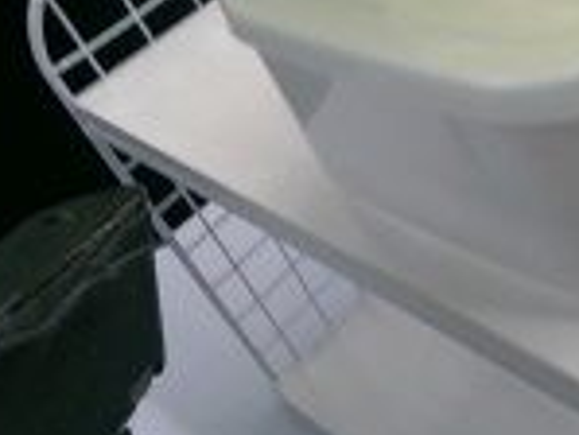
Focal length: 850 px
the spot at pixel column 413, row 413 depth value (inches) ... 15.7
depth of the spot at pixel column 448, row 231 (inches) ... 7.6
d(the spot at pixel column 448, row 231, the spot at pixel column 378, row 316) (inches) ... 10.4
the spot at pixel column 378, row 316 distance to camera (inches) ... 17.9
